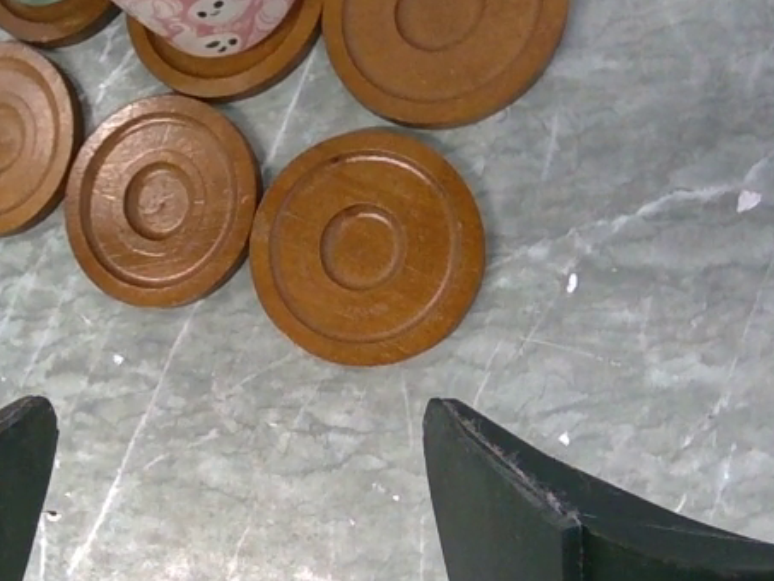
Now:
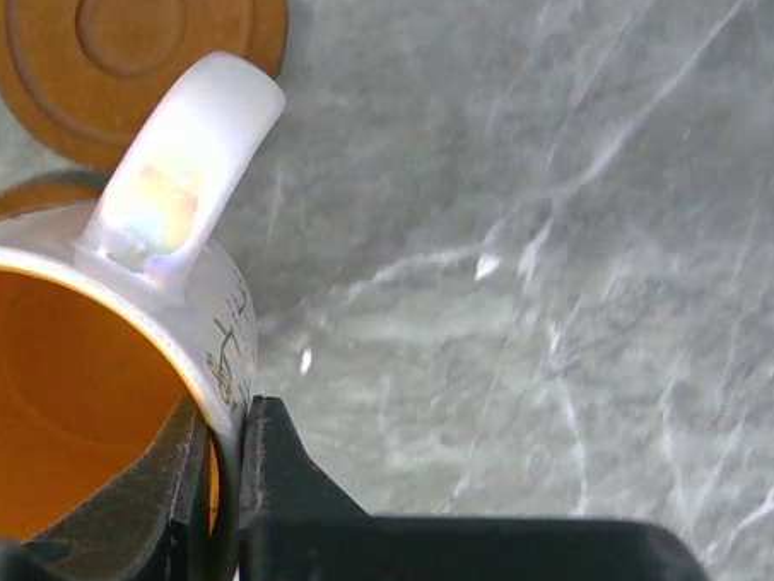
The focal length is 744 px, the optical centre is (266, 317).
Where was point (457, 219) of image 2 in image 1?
[718, 160]
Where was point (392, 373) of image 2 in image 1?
[652, 295]
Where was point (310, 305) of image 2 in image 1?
[577, 234]
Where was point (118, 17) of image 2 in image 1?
[429, 7]
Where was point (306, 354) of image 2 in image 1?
[572, 277]
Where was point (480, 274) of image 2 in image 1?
[742, 207]
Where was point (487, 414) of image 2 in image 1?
[749, 336]
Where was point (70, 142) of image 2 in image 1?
[384, 100]
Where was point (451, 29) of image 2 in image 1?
[715, 2]
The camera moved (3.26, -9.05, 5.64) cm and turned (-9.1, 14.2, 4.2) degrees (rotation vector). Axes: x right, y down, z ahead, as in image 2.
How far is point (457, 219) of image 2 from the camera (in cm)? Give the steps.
Match in image 1: (718, 160)
Lens distortion: small
Corrected for the turn = (718, 160) rotated by (9.1, -14.2, -4.2) degrees = (494, 30)
Parallax in y = 30 - 219 = -189 px
Pixels from centre = 30 - 317 = -287 px
Depth = (focal length · move down - pixels from centre · move ahead) / parallax = (744 · (-9.05) - (-287) · 5.64) / (-189) = (-6733.2 - (-1618.68)) / (-189) = -5114.52 / (-189) = 27.1 cm
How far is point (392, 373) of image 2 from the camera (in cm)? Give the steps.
Match in image 1: (652, 295)
Lens distortion: small
Corrected for the turn = (652, 295) rotated by (9.1, -14.2, -4.2) degrees = (439, 162)
Parallax in y = 162 - 373 = -211 px
Pixels from centre = 162 - 317 = -155 px
Depth = (focal length · move down - pixels from centre · move ahead) / parallax = (744 · (-9.05) - (-155) · 5.64) / (-211) = (-6733.2 - (-874.2)) / (-211) = -5859 / (-211) = 27.8 cm
